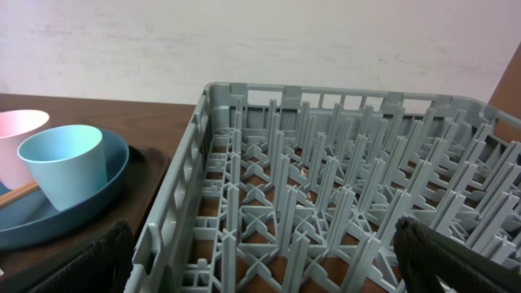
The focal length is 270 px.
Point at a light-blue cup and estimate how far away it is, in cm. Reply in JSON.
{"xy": [54, 143], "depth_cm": 30.1}
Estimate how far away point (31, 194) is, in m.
0.325
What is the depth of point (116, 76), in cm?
57.9
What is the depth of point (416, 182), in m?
0.255
